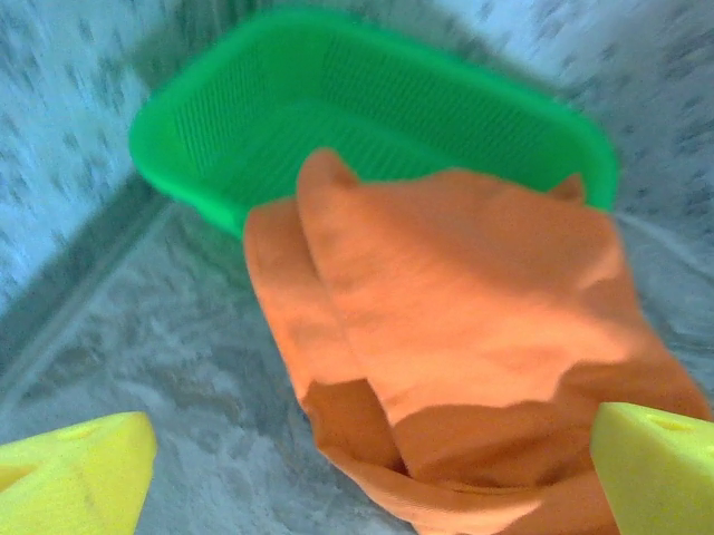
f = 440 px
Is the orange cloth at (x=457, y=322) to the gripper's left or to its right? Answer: Right.
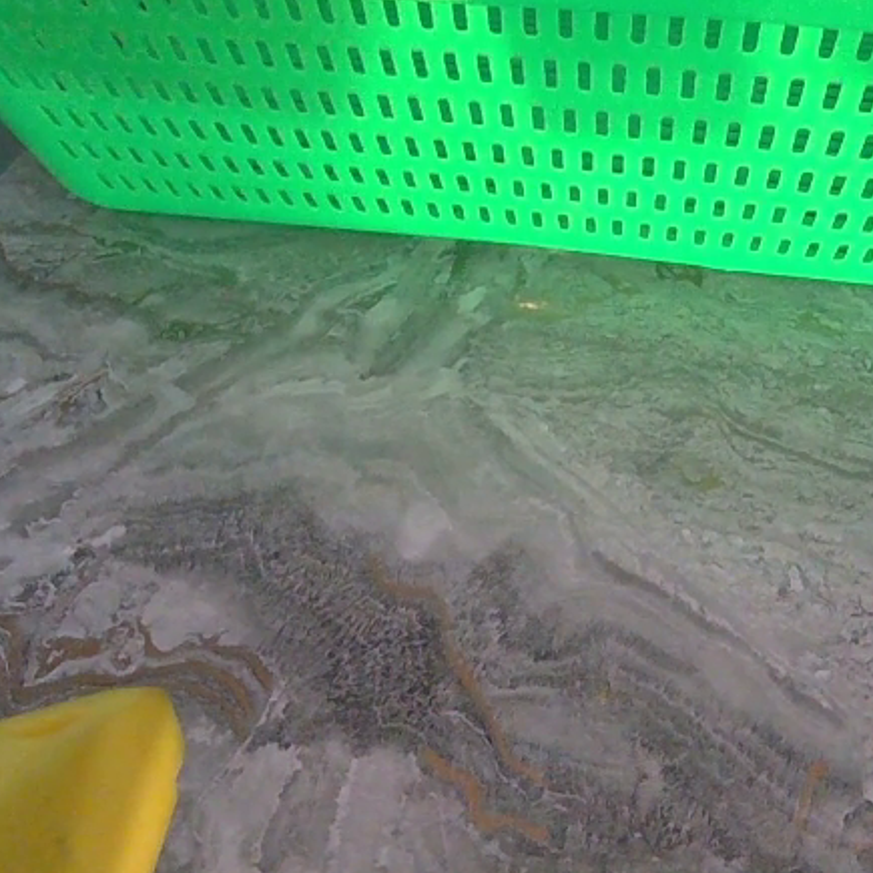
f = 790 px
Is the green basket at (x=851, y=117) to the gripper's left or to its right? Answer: Right.
